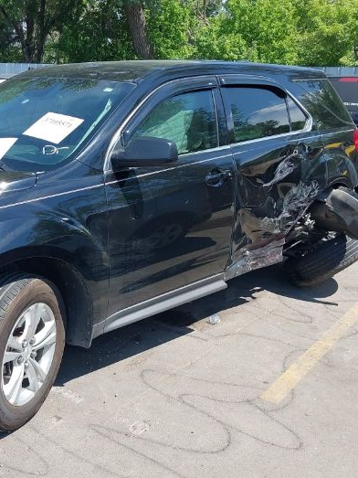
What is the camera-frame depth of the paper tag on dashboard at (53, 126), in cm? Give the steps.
Edges: (22, 133), (83, 120)
Physical size across the view ≈ 38.2 cm
Size in pixels = √((83 − 22)² + (133 − 120)²) = 62 px
Focal length ≈ 680 px
Depth = focal length × physical size ÷ size in pixels = 680 × 38.2 ÷ 62 = 419.0 cm
